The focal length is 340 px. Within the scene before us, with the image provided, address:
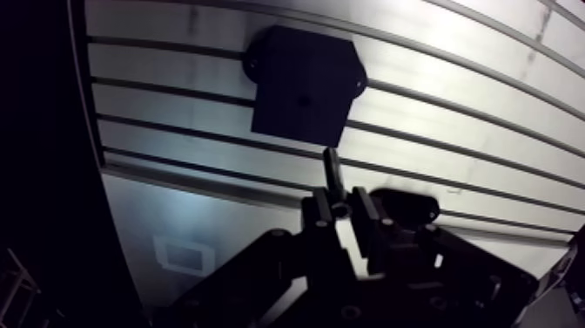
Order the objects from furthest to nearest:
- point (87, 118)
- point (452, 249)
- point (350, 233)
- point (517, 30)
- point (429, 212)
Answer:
point (350, 233), point (429, 212), point (87, 118), point (517, 30), point (452, 249)

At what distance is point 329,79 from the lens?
241 millimetres

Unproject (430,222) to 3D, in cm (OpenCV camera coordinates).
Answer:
(19.7, 7.1, 40.3)

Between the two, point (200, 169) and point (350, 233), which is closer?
point (200, 169)

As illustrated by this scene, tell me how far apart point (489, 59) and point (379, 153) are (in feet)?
0.53

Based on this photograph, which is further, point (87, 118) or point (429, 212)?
point (429, 212)

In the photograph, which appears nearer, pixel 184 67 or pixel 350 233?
pixel 184 67

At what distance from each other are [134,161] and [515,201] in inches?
20.81

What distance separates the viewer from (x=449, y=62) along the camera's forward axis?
28.6 centimetres

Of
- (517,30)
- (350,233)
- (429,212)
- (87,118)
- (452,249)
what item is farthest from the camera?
(350,233)

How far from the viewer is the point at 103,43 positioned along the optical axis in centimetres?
30.3

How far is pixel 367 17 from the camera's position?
27.0cm

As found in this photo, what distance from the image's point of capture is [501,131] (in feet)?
1.07

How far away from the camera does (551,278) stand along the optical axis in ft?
1.58

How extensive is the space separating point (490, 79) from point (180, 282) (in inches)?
22.12

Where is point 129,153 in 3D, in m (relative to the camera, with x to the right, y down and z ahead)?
(-0.194, -0.017, 0.400)

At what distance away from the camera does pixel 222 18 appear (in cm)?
28.2

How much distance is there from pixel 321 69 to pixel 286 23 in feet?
0.25

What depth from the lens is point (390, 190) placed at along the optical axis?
39.4 centimetres

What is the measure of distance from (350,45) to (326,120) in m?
0.07

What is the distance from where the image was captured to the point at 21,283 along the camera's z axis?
297.2 centimetres

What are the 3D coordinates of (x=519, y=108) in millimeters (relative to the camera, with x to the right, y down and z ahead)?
(271, -67, 303)

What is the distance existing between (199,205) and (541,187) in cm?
48.2
